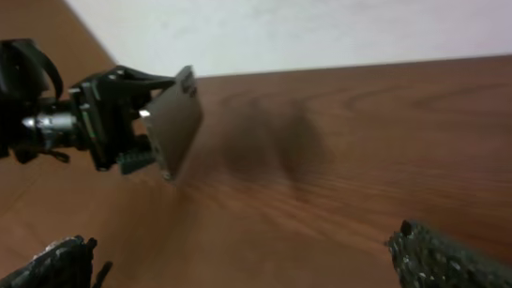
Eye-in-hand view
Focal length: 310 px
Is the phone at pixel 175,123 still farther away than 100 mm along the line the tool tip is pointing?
Yes.
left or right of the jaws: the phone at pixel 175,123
Left.
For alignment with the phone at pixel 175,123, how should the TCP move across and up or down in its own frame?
Left: 62 mm and down: 41 mm.
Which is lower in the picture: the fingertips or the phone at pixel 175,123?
The fingertips.
